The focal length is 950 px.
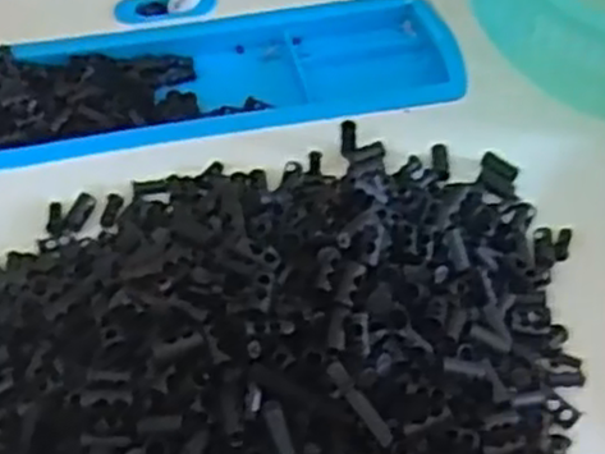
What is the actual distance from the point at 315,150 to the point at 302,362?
147 mm

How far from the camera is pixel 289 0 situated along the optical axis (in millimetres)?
565

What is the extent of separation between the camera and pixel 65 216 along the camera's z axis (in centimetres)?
43.6

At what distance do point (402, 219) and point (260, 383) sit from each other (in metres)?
0.103

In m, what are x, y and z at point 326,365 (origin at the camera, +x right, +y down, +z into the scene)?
(0.009, 0.049, 0.338)

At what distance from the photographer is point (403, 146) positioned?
468 millimetres

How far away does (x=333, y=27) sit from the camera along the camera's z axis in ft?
1.807

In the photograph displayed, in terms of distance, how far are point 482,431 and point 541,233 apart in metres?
0.118

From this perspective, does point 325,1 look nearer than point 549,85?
No

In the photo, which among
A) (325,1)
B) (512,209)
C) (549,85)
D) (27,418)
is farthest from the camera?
(325,1)

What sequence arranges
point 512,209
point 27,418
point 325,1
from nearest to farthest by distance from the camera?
point 27,418 → point 512,209 → point 325,1

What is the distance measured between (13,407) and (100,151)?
0.158 metres

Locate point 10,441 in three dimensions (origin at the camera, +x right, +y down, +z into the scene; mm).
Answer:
(-104, 76, 340)

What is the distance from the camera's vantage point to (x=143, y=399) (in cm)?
33.3

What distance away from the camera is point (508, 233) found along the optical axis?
42.6 centimetres

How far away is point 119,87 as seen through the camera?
1.666ft

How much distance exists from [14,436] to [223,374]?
0.255ft

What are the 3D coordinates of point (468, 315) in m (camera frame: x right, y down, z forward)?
(0.066, 0.035, 0.373)

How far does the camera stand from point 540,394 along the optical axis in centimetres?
37.2

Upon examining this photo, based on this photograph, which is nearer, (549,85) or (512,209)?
(512,209)

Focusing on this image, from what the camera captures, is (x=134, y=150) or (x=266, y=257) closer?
(x=266, y=257)

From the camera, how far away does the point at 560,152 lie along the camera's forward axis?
46.6 centimetres

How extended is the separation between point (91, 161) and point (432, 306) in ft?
0.623
